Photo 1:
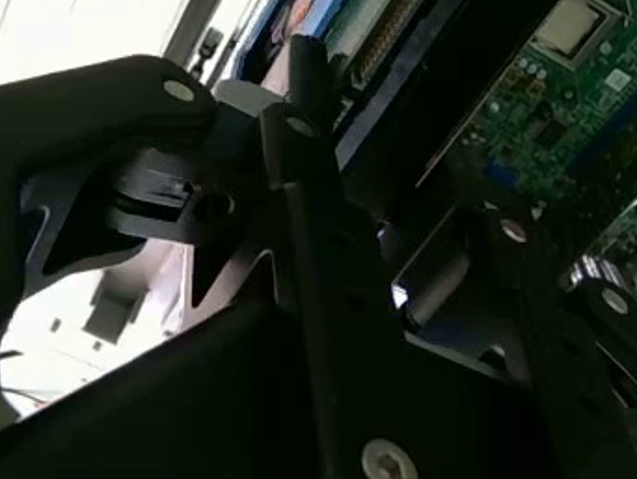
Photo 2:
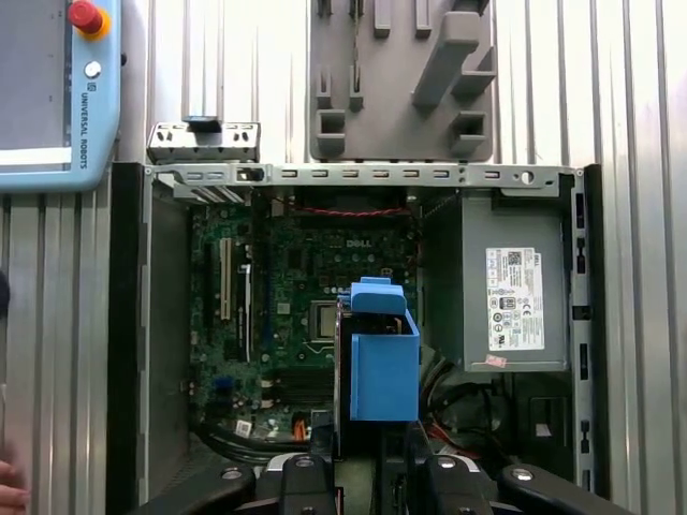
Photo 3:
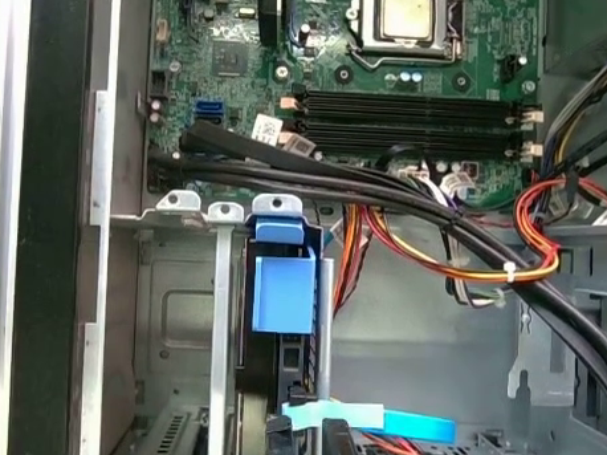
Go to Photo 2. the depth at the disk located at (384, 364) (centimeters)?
12.1 cm.
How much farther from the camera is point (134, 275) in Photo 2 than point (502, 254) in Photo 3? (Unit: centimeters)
4.2 cm.
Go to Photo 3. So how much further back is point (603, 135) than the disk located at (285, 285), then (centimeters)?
14.1 cm.
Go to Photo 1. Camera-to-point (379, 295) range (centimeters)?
8.8 cm.
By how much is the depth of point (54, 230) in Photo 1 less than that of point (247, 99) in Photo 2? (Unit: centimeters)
38.6 cm.
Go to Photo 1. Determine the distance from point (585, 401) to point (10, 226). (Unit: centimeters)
6.8 cm.
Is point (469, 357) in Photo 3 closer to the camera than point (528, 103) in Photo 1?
Yes.
